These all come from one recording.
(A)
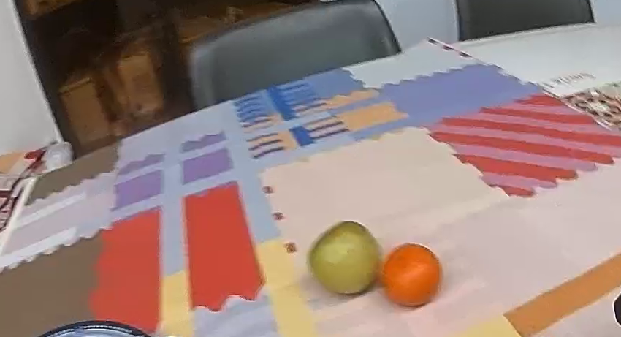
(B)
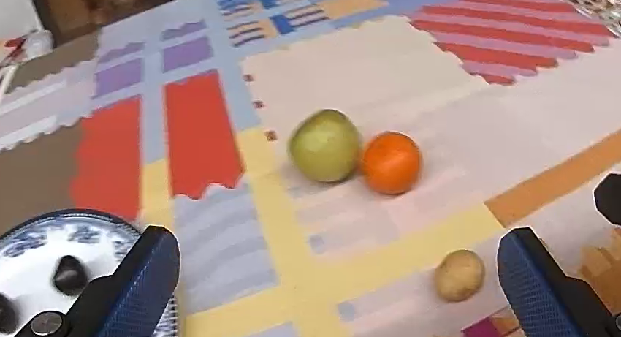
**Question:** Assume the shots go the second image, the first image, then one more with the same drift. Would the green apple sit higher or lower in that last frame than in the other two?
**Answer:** lower

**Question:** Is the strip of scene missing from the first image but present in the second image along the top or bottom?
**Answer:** bottom

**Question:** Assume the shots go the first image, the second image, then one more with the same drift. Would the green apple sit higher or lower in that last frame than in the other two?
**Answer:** higher

